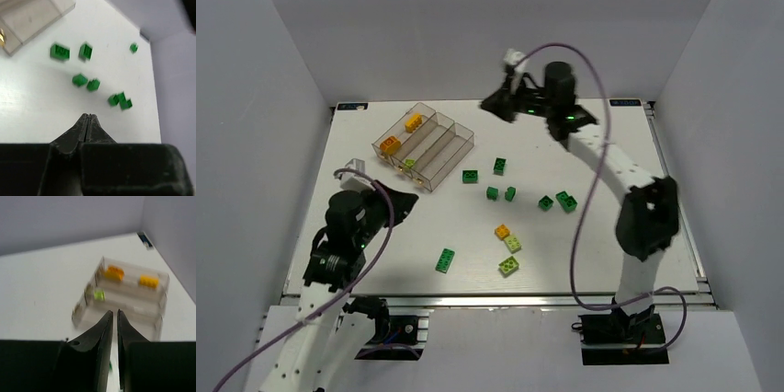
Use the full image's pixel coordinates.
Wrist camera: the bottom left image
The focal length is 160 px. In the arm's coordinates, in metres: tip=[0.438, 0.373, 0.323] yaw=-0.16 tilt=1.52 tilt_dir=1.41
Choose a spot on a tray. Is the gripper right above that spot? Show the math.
Tray: at (163, 294)
Spot straight below the gripper: (109, 375)
Offset right in the image ≈ 0.165 m
Offset up in the image ≈ 0.247 m
Image right, in the arm's axes = (cos(yaw), sin(yaw)) = (cos(-0.16), sin(-0.16)) = (0.987, -0.159)
Image up, in the arm's axes = (-sin(yaw), cos(yaw)) = (0.159, 0.987)
Move = offset right × image right + offset up × image up = 0.165 × (0.987, -0.159) + 0.247 × (0.159, 0.987) = (0.202, 0.218) m
New position = tip + move = (0.438, 0.373) + (0.202, 0.218) = (0.640, 0.591) m
Distance to move = √(0.202² + 0.218²) = 0.297 m
Lined up (within 0.02 m)? 0.297 ≥ 0.02, so no
